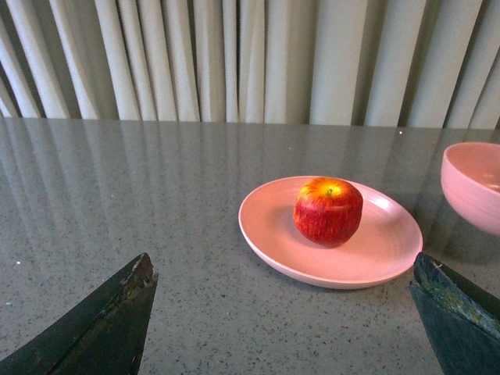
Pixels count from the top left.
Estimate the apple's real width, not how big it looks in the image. 6.7 centimetres
